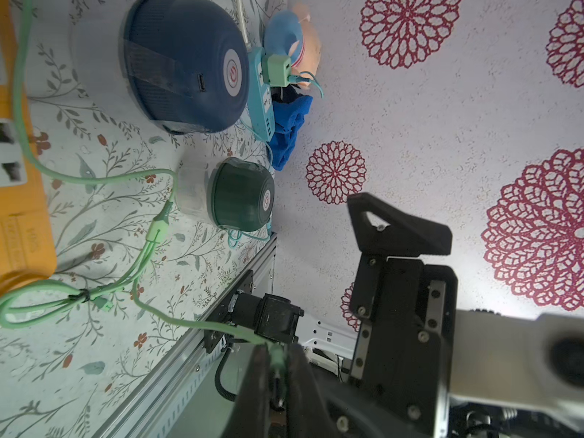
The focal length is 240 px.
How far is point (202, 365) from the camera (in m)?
0.430
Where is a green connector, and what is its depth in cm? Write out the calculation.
Pixel: (275, 62)
Edges: (262, 70), (290, 70)
Size in the image = 290 - 262 = 28 px
True size ≈ 4.8 cm
Distance from the camera = focal length × true size / size in the image = 240 × 4.8 / 28 = 41.1 cm
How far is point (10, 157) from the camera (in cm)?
13.2
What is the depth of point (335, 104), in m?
0.658
